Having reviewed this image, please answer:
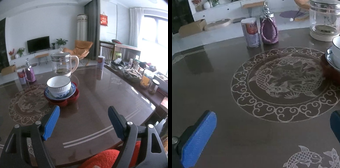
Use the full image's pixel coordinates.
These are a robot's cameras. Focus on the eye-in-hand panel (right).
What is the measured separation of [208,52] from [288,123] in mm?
533

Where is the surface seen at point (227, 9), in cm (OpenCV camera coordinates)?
(-66.8, -161.0, 262.5)

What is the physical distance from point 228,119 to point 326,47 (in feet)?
1.519

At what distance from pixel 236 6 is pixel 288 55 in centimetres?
265.8

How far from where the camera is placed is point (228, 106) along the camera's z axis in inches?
14.69

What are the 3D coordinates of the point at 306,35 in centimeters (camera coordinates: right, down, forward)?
(24.3, -23.3, 58.9)

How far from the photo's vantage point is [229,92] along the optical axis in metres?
0.413

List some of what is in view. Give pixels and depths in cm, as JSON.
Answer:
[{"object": "carved medallion", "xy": [287, 83], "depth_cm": 39.1}, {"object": "tabletop", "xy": [204, 96], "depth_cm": 42.0}]

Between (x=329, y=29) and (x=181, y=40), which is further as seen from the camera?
(x=181, y=40)

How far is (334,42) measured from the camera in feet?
1.027

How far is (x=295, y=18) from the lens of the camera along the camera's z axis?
2.032m

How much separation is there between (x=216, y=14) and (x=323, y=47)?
286.4cm

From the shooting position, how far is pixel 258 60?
1.657 ft

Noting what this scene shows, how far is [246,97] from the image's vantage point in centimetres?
38.7

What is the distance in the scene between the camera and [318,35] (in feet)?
1.714

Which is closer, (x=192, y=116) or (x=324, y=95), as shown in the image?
(x=324, y=95)

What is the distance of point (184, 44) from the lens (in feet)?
8.009

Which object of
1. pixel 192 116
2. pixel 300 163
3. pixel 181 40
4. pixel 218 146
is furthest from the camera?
pixel 181 40
